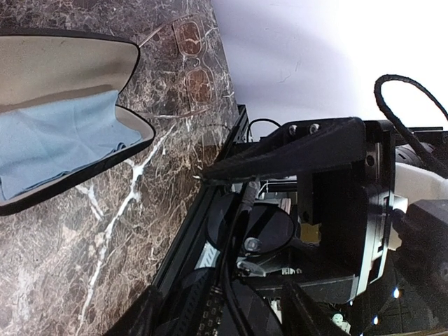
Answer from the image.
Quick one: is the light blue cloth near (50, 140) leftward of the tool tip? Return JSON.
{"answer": true}
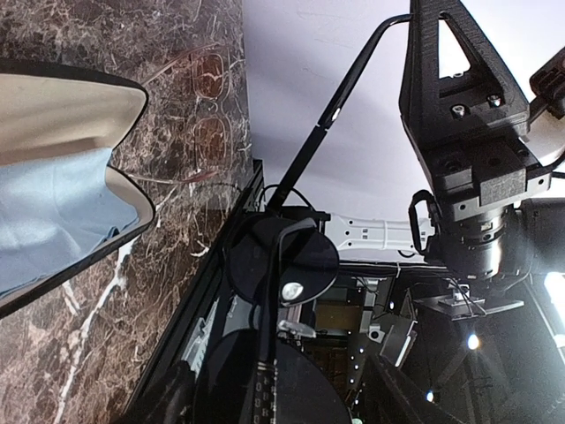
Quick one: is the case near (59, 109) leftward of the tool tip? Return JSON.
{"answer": true}
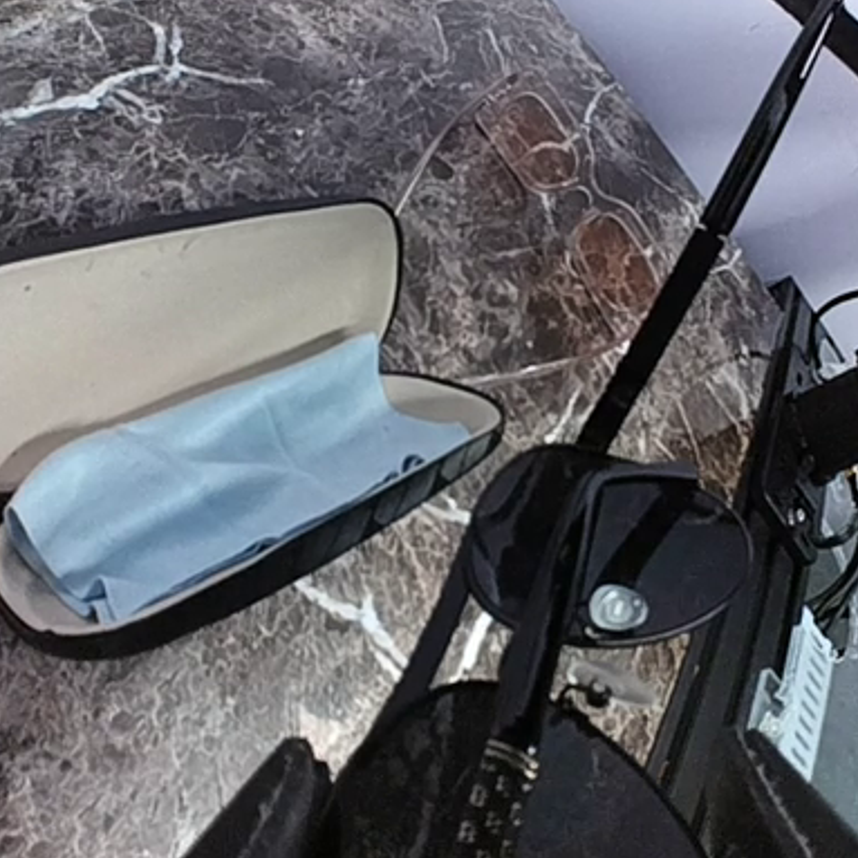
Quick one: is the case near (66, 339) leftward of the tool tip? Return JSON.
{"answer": true}
